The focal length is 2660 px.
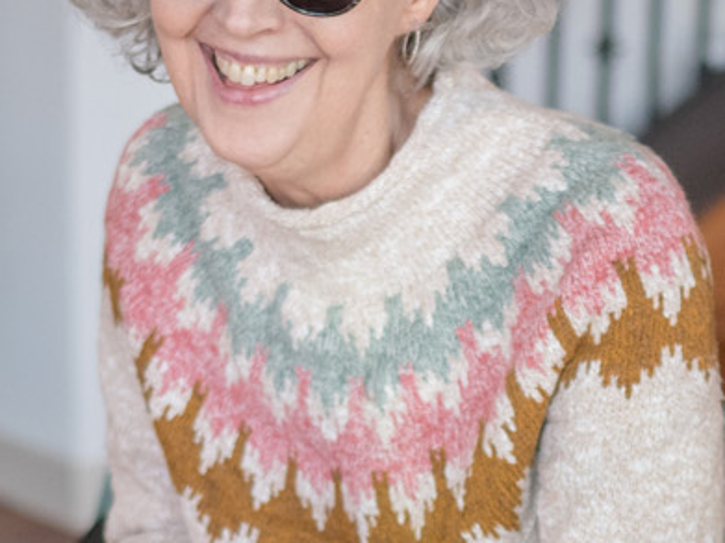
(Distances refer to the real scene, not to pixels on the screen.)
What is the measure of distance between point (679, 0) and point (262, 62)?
11.9ft

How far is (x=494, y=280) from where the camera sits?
1694 mm

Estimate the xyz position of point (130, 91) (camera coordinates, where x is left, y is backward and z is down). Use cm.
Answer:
(39, -447, -30)

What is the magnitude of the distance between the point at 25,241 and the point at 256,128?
9.69 feet

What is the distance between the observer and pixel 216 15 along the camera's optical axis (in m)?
1.74

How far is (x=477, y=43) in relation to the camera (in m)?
1.83

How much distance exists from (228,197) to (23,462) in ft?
9.50

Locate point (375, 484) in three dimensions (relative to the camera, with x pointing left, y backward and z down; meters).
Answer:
(-0.01, -1.73, 0.14)

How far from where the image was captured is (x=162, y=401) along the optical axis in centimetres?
185

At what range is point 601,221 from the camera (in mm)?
1665

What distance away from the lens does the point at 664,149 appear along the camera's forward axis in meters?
4.83

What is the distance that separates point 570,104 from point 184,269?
332cm

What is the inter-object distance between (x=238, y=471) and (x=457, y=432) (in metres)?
0.18

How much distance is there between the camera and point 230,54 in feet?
5.72

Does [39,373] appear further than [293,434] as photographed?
Yes

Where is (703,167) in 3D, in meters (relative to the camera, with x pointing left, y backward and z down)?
(-0.60, -4.80, -0.18)

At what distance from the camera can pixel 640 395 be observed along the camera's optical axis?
5.37 feet

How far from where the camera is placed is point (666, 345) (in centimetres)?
164

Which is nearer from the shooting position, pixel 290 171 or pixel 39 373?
pixel 290 171

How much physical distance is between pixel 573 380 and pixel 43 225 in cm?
301
